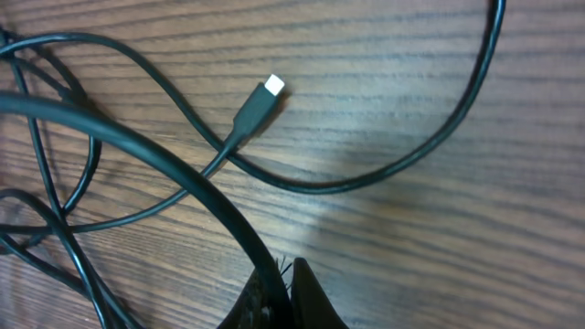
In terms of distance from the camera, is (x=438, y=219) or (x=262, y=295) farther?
(x=438, y=219)

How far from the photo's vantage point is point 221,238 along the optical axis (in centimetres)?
15.7

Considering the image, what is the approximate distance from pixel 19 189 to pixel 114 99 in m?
0.090

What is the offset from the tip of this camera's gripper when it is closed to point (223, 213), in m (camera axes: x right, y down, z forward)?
(-0.015, -0.023, -0.027)

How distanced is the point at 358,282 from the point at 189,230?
9.2 cm

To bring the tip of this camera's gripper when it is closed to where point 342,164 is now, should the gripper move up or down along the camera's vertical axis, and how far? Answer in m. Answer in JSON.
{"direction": "up", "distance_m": 0.034}

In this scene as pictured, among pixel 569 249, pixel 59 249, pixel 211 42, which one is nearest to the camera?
pixel 569 249

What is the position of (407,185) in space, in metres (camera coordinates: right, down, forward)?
(0.054, 0.010, 0.135)

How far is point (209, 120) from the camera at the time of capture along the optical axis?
158 mm

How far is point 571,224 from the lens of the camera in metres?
0.121

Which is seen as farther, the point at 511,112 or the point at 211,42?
the point at 211,42

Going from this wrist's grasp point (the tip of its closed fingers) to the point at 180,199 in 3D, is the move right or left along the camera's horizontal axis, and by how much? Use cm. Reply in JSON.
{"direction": "left", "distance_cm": 5.9}

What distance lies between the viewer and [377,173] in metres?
0.137

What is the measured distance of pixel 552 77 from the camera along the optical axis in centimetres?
12.1

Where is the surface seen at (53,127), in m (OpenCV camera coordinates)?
(-0.147, -0.022, 0.182)

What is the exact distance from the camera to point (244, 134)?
0.146 meters

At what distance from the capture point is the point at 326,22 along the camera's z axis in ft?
0.468

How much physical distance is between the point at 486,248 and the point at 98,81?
0.221 m

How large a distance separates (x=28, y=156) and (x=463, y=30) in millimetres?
256

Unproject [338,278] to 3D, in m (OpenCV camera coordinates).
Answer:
(0.024, 0.056, 0.143)

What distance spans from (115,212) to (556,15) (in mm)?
235

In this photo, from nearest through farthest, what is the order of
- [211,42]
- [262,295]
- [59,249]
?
[262,295], [211,42], [59,249]

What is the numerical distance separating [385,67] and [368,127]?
0.029 metres

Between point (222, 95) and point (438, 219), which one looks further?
point (222, 95)

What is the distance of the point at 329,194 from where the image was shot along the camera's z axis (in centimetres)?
14.3

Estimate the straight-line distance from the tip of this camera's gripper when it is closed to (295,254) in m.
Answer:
0.054

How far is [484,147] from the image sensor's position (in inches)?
5.02
